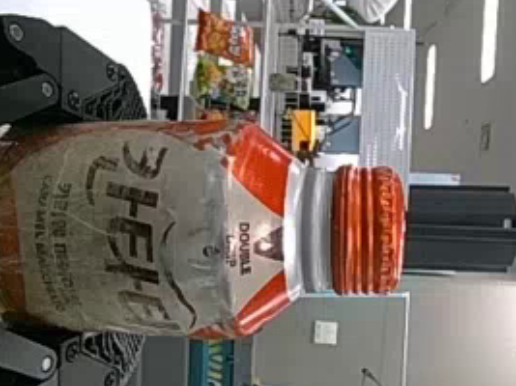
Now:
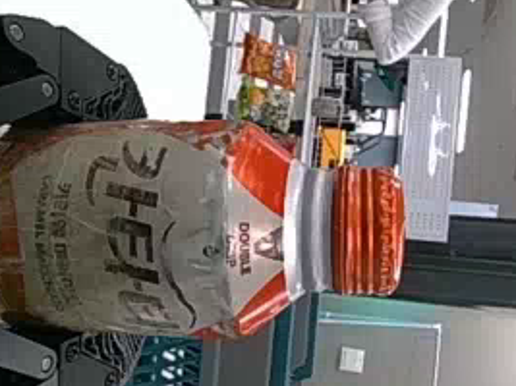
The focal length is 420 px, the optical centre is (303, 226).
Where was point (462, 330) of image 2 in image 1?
[428, 297]
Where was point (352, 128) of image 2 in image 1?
[322, 108]
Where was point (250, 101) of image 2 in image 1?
[207, 78]
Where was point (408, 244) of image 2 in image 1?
hidden
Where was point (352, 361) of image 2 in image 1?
[326, 334]
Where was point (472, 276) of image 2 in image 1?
[433, 243]
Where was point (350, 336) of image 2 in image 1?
[324, 310]
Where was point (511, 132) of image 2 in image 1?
[475, 105]
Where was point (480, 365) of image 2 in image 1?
[448, 330]
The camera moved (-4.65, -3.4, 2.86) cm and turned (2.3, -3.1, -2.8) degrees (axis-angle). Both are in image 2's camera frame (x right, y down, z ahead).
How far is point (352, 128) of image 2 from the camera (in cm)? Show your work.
In image 1: (322, 108)
Lens distortion: small
Without the rotation = (322, 108) rotated by (-2.3, 3.1, 2.8) degrees = (350, 127)
Parallax in x = 350 - 352 = -2 px, too small to triangulate
Estimated depth ≈ 878.5 cm
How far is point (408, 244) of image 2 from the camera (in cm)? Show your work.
In image 1: hidden, so can't triangulate
Estimated depth ≈ 154.7 cm
